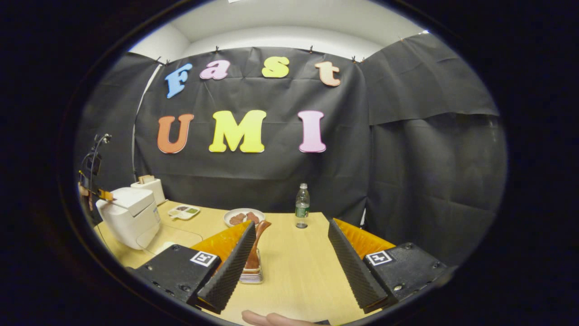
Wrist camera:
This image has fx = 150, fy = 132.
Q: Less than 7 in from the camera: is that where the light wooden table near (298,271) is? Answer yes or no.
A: No
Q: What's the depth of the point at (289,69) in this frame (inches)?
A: 33.5 in
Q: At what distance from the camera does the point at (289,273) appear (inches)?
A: 12.4 in
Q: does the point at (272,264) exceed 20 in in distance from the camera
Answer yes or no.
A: No
